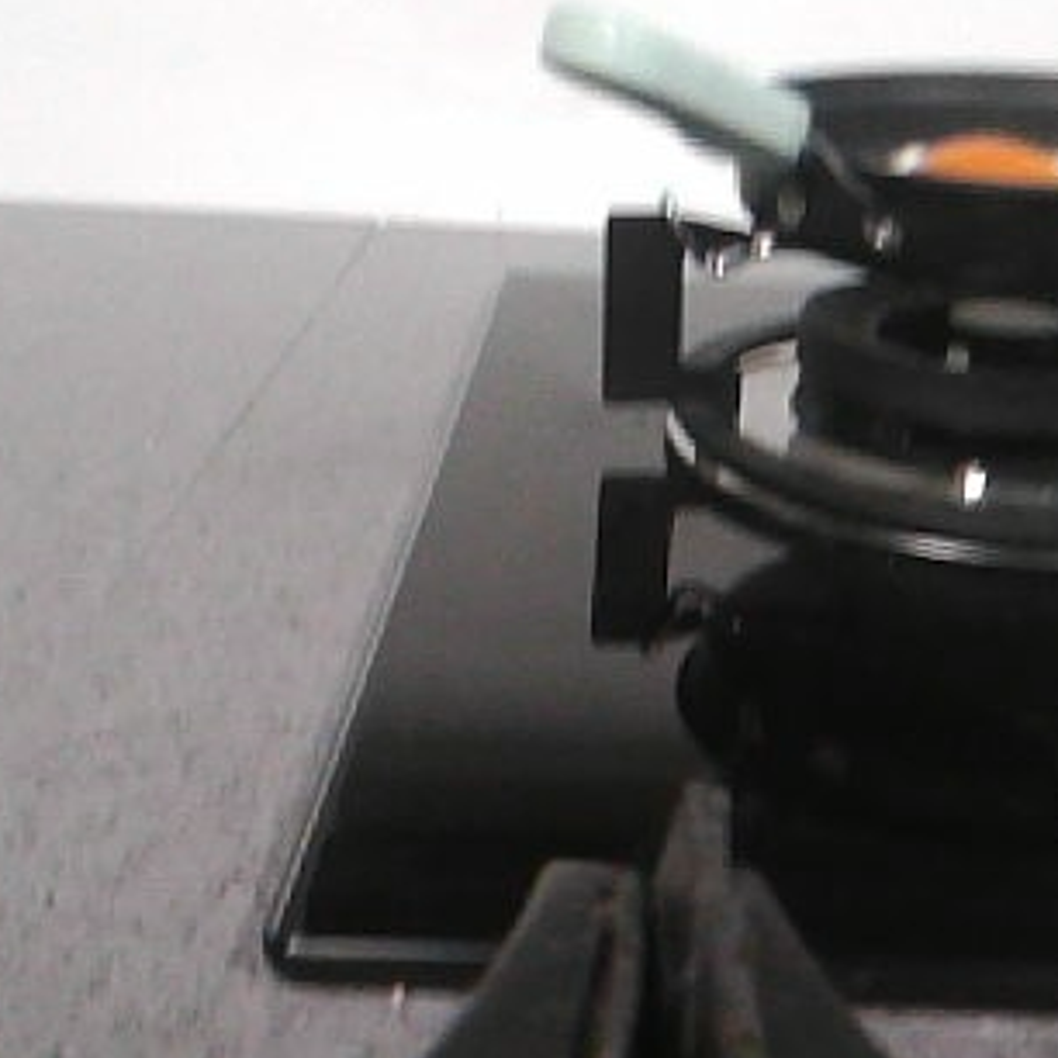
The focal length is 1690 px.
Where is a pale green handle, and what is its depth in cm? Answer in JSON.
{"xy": [748, 115], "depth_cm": 33.4}
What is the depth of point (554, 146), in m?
0.698
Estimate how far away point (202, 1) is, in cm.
67.2
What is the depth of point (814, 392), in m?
0.440
